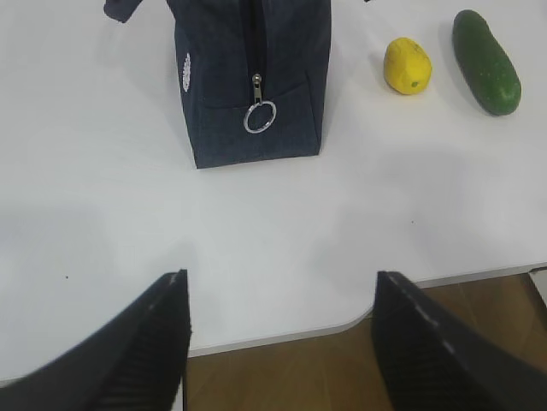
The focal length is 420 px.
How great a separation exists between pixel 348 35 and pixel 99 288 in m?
0.428

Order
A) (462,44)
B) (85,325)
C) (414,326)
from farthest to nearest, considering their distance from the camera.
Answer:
(462,44), (85,325), (414,326)

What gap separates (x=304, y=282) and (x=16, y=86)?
41.9 cm

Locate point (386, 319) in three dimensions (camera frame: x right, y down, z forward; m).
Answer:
(0.029, 0.032, 0.107)

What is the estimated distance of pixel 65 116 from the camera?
1.571 ft

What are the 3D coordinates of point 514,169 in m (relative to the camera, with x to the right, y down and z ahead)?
(0.243, -0.022, 0.428)

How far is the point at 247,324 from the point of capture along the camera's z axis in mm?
349

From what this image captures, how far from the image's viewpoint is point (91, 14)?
0.588 meters

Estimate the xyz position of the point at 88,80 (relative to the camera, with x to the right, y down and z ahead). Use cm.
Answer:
(-22.4, -13.5, 51.2)

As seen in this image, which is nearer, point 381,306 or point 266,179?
point 381,306

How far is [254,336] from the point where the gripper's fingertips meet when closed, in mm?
241

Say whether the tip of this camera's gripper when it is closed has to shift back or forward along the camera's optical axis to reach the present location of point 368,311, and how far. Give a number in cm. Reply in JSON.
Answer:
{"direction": "forward", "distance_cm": 23.2}

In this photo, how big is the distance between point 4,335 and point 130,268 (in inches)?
4.31

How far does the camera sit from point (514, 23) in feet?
1.839

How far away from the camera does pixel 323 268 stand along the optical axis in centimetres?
37.3

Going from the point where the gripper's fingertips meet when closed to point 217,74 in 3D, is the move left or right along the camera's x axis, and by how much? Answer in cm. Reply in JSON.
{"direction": "left", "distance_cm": 4.9}

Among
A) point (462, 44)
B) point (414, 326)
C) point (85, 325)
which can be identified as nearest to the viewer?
point (414, 326)

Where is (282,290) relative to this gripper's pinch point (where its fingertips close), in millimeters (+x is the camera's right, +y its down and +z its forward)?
(6, 54, 243)

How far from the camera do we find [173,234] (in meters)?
0.396

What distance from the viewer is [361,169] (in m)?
0.433

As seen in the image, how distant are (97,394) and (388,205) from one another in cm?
37.1

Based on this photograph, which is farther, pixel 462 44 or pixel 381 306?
pixel 462 44

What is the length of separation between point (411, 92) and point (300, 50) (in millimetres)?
188

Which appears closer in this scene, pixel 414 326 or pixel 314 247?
pixel 414 326

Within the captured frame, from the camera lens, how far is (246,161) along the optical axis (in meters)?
0.435

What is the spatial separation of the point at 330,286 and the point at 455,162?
192 mm

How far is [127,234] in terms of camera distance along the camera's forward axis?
396 millimetres
